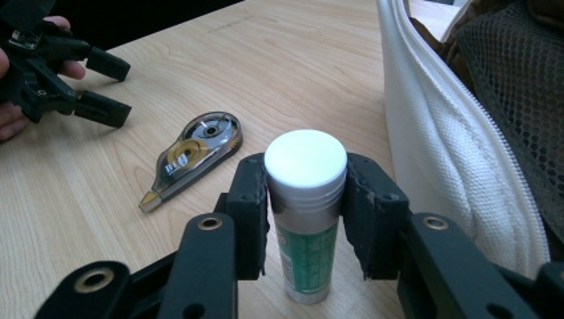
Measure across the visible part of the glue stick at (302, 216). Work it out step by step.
Real size ~ 2.0 cm
Endpoints: (274, 216), (338, 216)
Size in pixels = 338 - 274 = 64 px
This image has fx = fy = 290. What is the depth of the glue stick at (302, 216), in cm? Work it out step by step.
Depth = focal length * real size / size in pixels = 290 * 2.0 / 64 = 9.1 cm
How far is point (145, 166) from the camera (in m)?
0.231
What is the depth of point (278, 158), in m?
0.088
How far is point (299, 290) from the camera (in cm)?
12.8
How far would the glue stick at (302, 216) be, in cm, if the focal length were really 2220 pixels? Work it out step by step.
Depth = focal length * real size / size in pixels = 2220 * 2.0 / 64 = 69.4 cm
